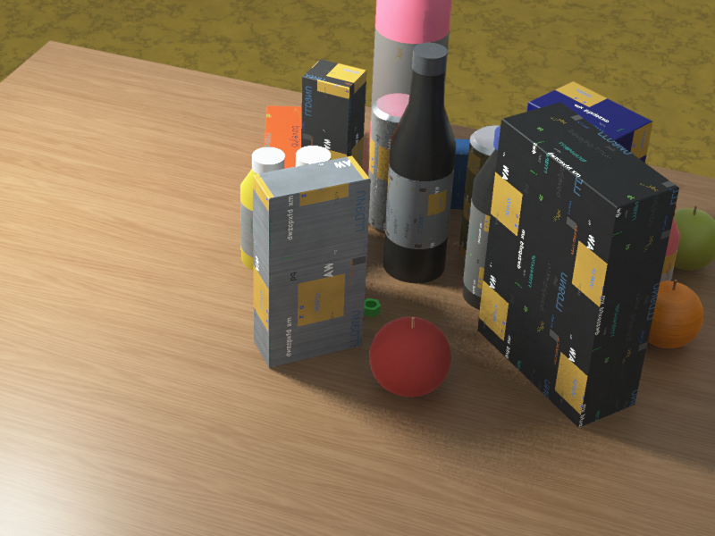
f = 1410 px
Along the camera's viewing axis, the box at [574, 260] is 1.1 m out.
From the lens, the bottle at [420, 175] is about 1.3 m away.
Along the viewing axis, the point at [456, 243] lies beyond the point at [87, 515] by 0.3 m.
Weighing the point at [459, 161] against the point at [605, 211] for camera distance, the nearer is the point at [605, 211].
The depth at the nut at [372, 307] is 1.3 m.
